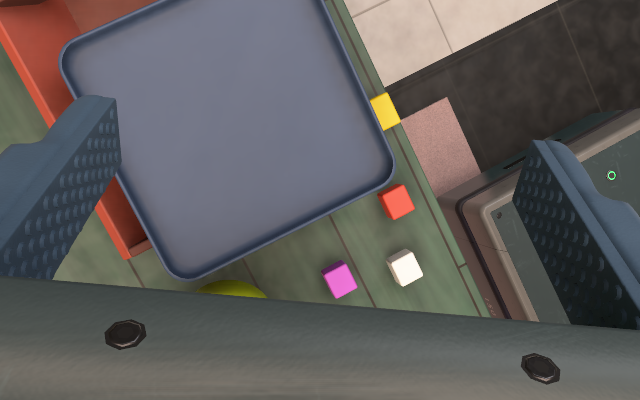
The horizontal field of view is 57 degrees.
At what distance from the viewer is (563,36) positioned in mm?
1360

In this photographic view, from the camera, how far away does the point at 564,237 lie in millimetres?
135

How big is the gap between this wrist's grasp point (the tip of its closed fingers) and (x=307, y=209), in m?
0.316

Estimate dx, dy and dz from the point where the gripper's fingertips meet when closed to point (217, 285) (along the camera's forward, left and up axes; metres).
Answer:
(0.357, 0.091, -0.089)

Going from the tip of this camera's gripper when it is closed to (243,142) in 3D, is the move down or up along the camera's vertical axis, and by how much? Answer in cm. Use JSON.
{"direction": "up", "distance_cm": 3.2}

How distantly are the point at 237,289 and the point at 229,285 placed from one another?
0.053ft

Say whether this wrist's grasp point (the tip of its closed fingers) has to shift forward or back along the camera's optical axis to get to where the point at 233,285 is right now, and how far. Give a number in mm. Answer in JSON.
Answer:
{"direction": "forward", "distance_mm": 354}

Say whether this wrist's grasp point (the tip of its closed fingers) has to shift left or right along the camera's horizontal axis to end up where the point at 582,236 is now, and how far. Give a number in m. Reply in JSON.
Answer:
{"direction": "right", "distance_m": 0.055}

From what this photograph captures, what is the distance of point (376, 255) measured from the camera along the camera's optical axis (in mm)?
565

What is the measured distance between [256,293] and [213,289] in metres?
0.038

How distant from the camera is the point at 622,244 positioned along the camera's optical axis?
0.120m

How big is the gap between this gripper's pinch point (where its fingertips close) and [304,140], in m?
0.313

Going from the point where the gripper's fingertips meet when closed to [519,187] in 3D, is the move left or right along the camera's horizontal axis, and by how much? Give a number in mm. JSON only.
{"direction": "right", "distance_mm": 54}

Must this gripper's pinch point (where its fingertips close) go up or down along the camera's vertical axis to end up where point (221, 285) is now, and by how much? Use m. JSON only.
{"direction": "down", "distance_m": 0.088}

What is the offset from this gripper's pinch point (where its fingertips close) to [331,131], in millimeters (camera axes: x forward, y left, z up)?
(313, -8, 42)

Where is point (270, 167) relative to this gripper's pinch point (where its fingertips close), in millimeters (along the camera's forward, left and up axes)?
(308, 40, 12)

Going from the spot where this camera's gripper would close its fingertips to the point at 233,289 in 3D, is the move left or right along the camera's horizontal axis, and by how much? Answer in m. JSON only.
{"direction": "left", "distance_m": 0.074}

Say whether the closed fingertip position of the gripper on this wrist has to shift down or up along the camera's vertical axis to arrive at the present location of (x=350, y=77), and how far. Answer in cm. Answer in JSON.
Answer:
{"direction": "up", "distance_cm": 8.4}

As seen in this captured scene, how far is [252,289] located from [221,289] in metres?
0.034

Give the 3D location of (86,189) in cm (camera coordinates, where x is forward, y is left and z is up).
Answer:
(13.9, 5.5, 0.2)
